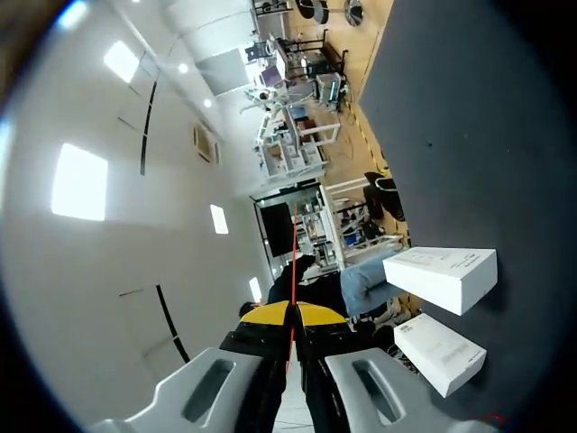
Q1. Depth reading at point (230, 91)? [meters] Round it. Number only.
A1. 4.7

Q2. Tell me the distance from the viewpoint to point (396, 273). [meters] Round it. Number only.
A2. 0.4

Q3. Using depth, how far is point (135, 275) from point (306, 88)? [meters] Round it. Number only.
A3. 3.0

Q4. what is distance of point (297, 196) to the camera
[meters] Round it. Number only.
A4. 6.1

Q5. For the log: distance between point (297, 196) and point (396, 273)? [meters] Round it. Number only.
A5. 5.8

